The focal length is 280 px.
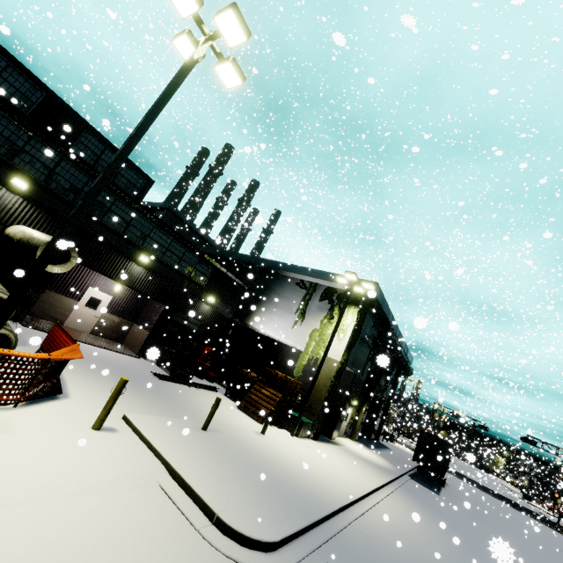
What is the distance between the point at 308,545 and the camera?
657 cm

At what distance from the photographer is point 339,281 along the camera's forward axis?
18859 mm

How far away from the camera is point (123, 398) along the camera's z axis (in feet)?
32.2

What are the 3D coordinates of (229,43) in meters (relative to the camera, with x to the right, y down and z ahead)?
(-1.31, -5.94, 7.03)

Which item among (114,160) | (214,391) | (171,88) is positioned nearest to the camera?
(114,160)

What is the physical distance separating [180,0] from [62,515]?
1051cm

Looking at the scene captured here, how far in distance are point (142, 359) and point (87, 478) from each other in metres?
13.1

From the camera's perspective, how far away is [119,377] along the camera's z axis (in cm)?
1181

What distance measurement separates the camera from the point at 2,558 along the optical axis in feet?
11.3

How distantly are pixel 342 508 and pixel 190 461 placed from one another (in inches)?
219

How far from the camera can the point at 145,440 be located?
24.6 feet

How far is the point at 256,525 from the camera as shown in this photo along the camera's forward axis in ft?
19.8

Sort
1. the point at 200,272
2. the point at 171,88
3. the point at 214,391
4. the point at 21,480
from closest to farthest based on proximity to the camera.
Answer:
the point at 21,480
the point at 171,88
the point at 214,391
the point at 200,272

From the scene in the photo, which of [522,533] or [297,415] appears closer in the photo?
[297,415]

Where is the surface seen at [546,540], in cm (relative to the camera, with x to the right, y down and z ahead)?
(2205, 2154, 2341)

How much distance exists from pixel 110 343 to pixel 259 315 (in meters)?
10.7

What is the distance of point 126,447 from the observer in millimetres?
6902

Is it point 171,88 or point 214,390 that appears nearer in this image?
point 171,88

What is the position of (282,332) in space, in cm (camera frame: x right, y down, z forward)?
(10, 389, 2162)

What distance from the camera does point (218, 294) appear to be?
70.6ft

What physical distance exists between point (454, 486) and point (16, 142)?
42.4 m

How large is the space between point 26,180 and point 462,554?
23.2m

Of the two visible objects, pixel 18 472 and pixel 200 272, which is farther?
pixel 200 272
